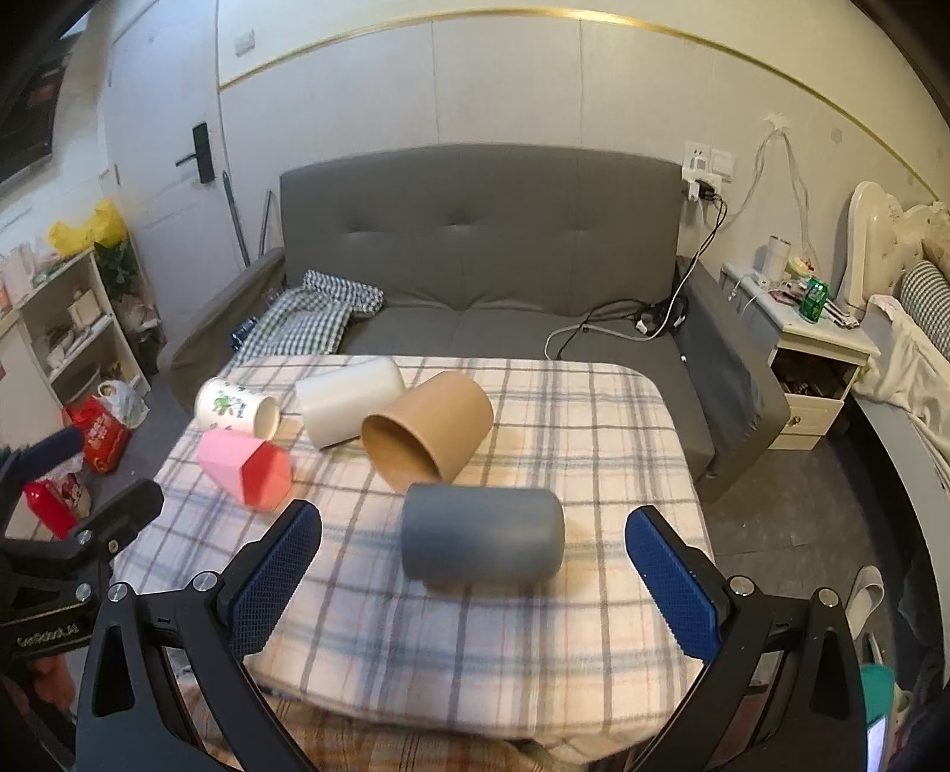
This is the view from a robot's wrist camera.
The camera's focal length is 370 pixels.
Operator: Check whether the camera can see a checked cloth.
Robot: Yes
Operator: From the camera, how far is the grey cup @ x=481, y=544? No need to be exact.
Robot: 209 mm or so.
